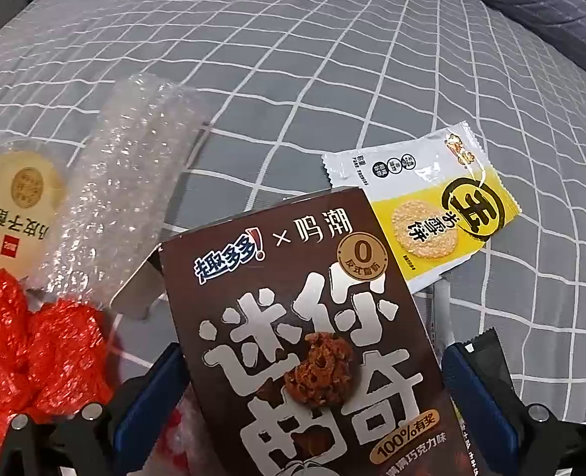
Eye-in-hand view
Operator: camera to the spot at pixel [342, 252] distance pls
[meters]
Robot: About 0.113 meters.
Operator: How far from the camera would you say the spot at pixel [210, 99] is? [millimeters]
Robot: I'd say 206 millimeters.
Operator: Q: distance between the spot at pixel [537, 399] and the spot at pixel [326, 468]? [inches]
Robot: Close to 6.1 inches.
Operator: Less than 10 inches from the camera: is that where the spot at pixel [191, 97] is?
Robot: Yes
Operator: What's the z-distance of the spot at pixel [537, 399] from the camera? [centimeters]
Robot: 12.7 centimeters, roughly.
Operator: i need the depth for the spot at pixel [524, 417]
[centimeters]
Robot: It's roughly 5.2 centimeters from the lens.
